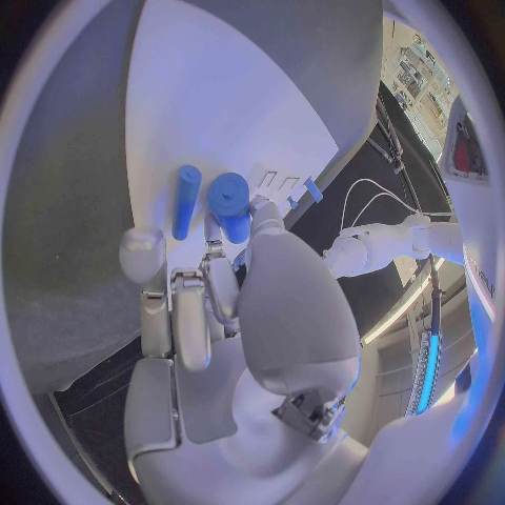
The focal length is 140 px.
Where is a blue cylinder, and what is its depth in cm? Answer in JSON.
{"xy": [189, 178], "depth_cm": 7.4}
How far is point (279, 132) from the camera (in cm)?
10.9
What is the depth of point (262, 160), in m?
0.127
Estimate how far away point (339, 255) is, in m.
0.318
